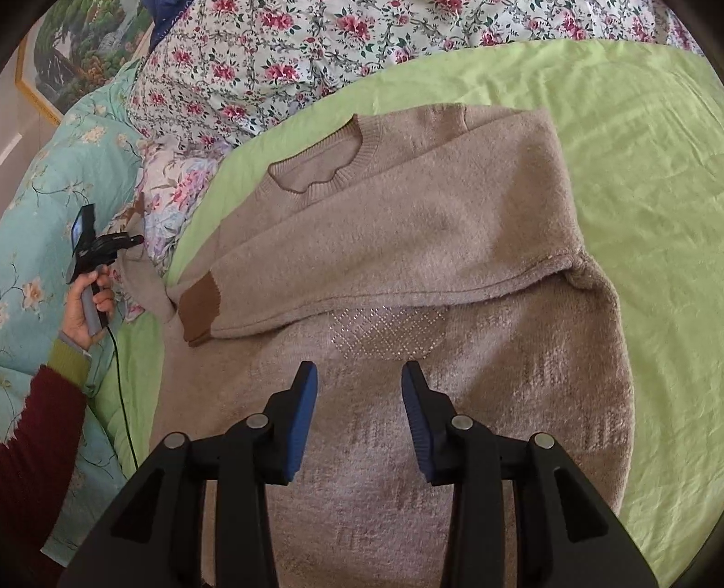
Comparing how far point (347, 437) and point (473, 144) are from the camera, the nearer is point (347, 437).
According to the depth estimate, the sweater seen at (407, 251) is 7.4 inches from the camera.
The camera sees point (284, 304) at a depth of 9.2 inches.
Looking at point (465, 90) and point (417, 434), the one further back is point (465, 90).
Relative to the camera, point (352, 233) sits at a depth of 9.2 inches.
